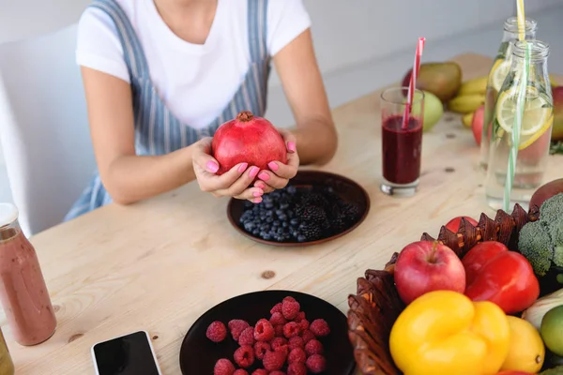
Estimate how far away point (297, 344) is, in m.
0.865
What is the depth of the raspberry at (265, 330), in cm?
87.8
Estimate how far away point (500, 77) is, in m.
1.308
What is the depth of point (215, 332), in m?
0.897
